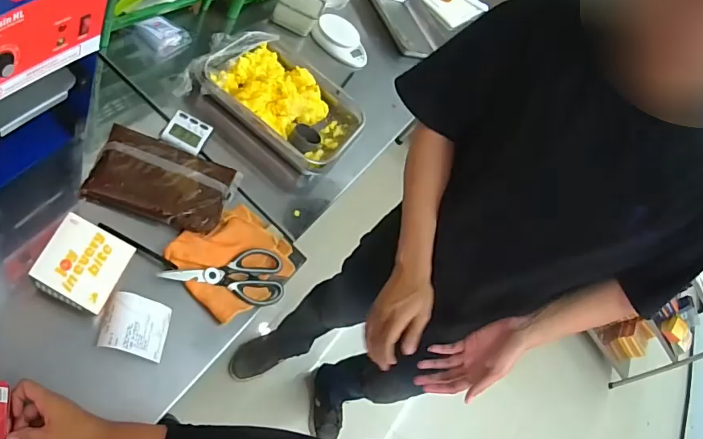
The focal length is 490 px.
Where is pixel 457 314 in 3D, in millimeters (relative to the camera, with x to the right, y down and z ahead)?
(173, 149, 771)

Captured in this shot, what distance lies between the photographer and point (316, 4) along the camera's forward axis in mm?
1103

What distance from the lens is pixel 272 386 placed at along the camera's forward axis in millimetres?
1522

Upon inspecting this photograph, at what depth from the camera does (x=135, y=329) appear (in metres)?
0.586

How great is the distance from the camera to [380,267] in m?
1.031

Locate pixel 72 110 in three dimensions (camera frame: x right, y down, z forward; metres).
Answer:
(-0.404, -0.168, 0.632)

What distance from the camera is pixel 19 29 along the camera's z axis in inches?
15.46

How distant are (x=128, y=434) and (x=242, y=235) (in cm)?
36.9

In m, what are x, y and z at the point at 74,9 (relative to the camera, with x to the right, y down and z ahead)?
(-0.294, -0.241, 0.447)

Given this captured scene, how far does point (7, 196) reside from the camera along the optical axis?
2.044ft

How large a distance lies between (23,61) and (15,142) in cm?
17.6

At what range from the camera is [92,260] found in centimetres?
57.2

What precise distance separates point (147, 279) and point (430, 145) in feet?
1.615

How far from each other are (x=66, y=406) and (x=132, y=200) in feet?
1.057

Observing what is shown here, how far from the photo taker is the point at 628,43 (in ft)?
1.583

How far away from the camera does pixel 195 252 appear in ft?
2.303
